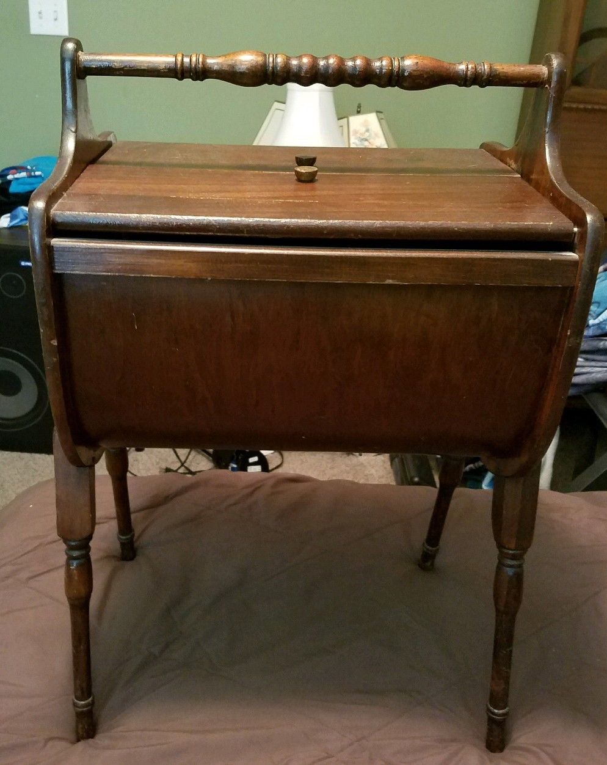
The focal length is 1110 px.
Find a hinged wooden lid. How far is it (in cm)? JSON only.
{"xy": [307, 207], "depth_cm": 85.4}
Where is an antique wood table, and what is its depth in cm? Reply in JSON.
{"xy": [308, 302], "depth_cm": 84.1}
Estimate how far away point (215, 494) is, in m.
1.347
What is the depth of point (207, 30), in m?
1.557
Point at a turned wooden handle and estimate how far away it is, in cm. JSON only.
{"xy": [313, 69], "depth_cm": 88.9}
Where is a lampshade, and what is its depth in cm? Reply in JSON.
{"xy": [307, 118], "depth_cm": 137.7}
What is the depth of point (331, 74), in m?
0.890
